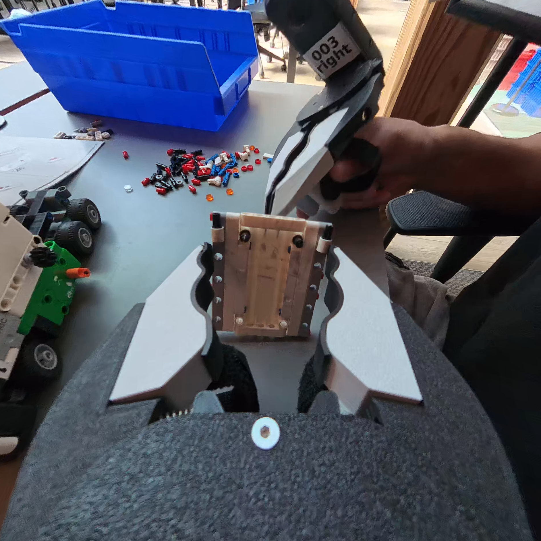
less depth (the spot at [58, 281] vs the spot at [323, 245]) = spot at [323, 245]
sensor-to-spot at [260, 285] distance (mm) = 154
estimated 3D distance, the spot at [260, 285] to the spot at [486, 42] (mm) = 749
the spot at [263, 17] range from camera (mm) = 2292
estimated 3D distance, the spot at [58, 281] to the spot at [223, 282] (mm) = 124
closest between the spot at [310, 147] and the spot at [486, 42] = spot at [310, 147]
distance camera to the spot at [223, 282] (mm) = 152
